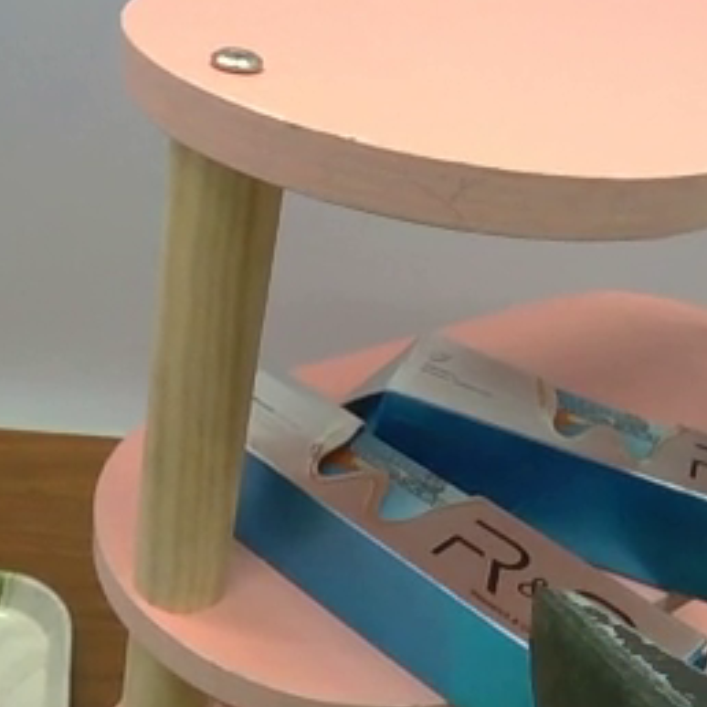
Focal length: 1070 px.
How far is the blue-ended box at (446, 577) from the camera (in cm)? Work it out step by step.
True size ≈ 5.7 cm
Endpoints: (395, 659), (491, 506)
Size in pixels = √((491 - 395)² + (659 - 506)²) = 181 px
Depth = focal length · true size / size in pixels = 1070 · 5.7 / 181 = 33.7 cm
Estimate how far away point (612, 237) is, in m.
0.237
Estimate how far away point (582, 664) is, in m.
0.123
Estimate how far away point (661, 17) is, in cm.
38.5
